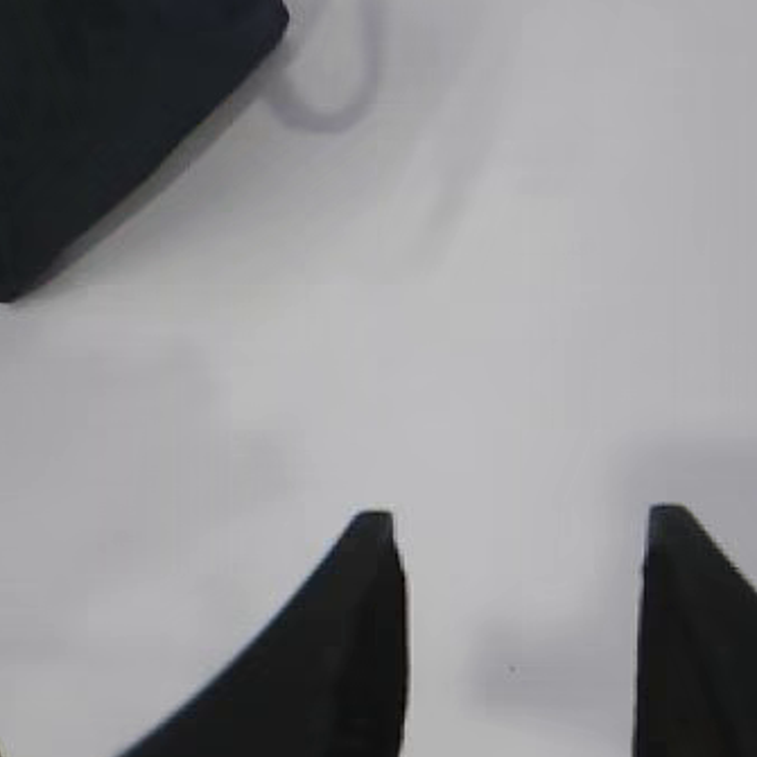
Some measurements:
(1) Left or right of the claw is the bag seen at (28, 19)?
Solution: left
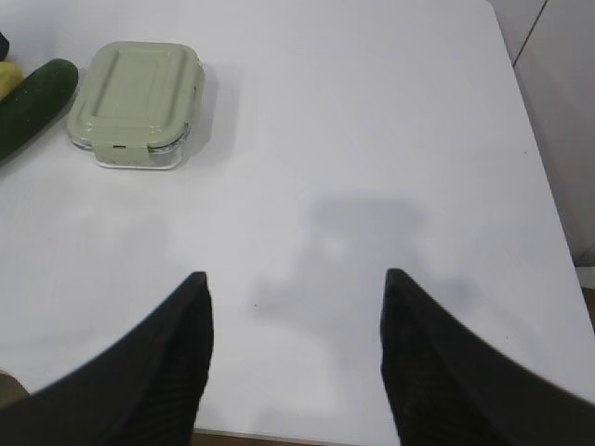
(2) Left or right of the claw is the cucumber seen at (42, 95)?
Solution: left
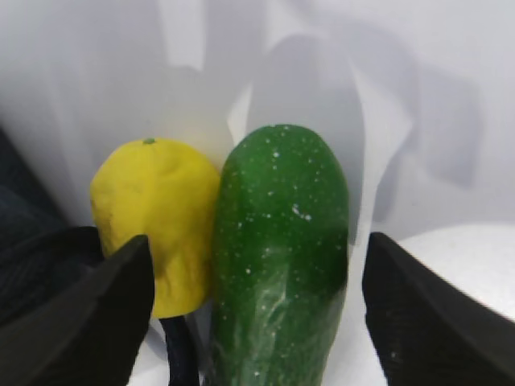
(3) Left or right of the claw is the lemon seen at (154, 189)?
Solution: left
